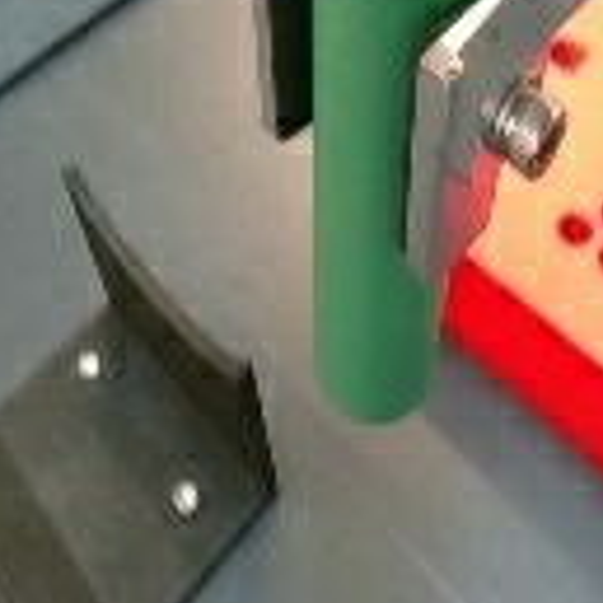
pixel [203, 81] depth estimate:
45.6 cm
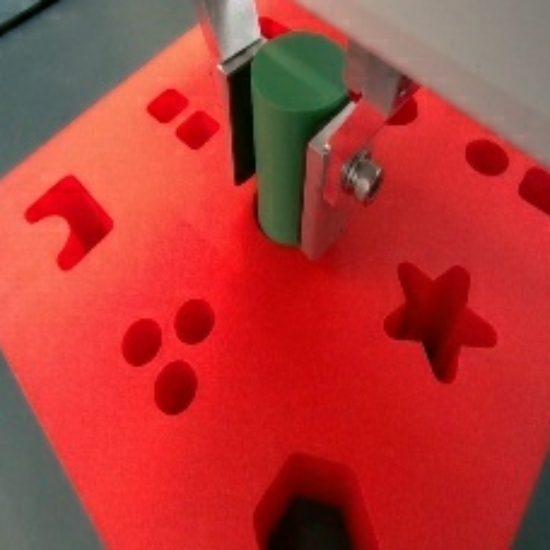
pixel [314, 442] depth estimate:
12.0 cm
